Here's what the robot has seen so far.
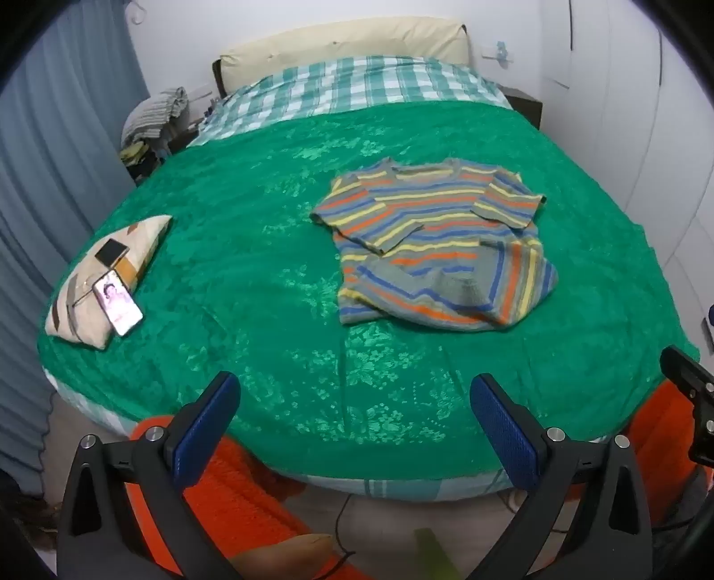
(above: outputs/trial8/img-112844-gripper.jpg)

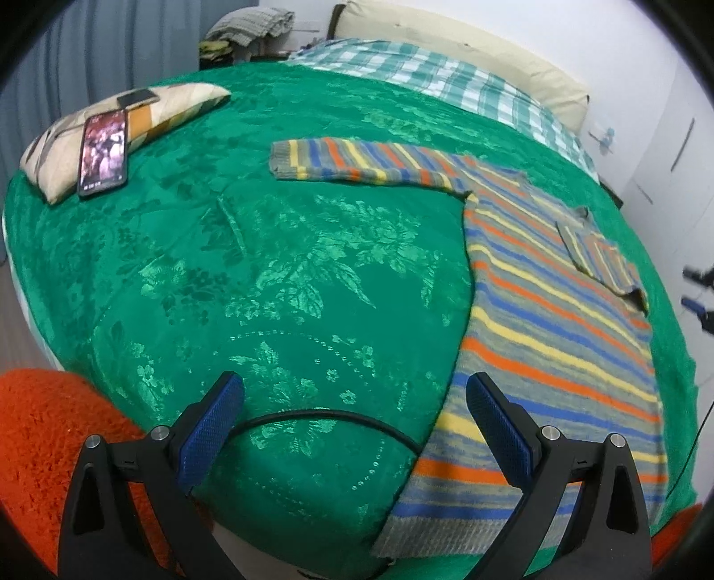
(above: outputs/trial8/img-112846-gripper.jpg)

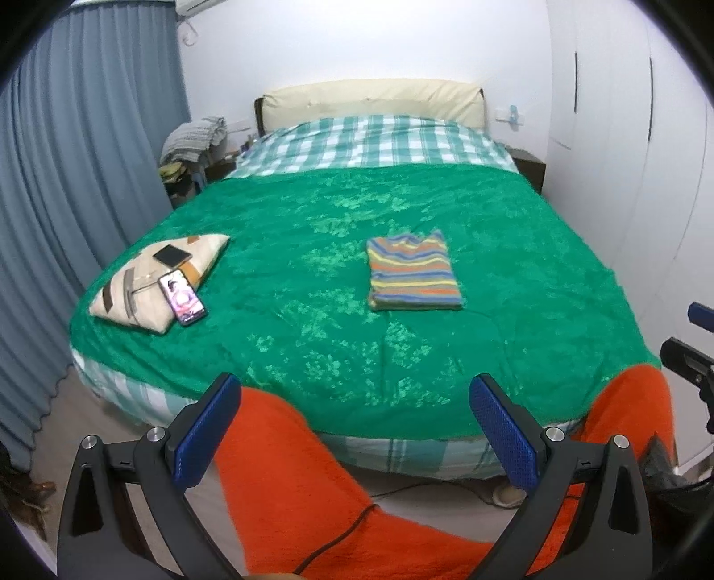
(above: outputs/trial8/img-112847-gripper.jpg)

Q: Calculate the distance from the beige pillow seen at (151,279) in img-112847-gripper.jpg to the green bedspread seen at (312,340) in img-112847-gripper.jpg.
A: About 464 millimetres, straight-line.
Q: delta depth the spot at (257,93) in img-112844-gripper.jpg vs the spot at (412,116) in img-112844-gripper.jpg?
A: The gap is 436 millimetres.
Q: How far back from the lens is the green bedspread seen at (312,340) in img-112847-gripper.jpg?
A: That's 489 millimetres.
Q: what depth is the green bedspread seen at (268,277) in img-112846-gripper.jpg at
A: Maybe 177 millimetres.
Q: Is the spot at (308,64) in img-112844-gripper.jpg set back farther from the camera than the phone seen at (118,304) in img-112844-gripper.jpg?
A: Yes.
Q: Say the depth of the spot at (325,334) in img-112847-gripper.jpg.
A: It's roughly 497 millimetres from the lens.
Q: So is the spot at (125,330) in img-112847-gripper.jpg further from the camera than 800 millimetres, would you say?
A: No.
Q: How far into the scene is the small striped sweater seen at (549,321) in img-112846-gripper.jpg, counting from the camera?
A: I'd estimate 198 millimetres.
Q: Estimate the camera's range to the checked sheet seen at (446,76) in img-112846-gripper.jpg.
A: Close to 962 millimetres.
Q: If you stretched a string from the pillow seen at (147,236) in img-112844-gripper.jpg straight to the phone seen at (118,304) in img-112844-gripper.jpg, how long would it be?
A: About 195 millimetres.
